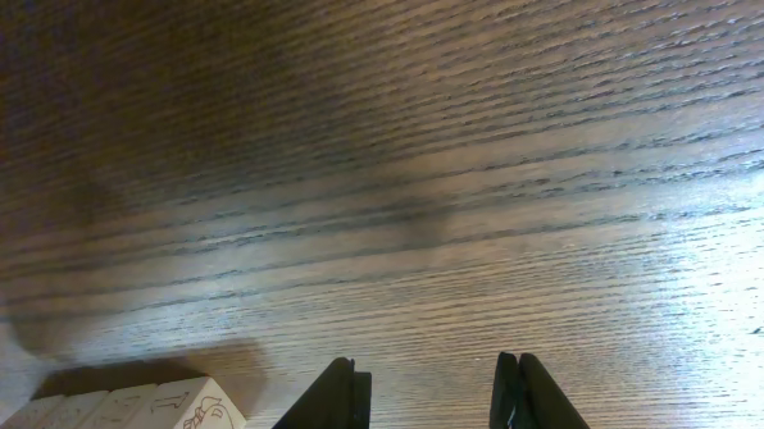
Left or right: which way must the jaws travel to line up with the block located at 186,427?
left
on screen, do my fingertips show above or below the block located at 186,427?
above
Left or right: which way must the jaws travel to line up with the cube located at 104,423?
left
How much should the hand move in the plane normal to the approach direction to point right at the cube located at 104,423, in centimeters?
12.5 left, then 7.2 down
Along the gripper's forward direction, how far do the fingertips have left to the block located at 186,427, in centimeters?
4.0
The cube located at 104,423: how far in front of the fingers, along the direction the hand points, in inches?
1.9
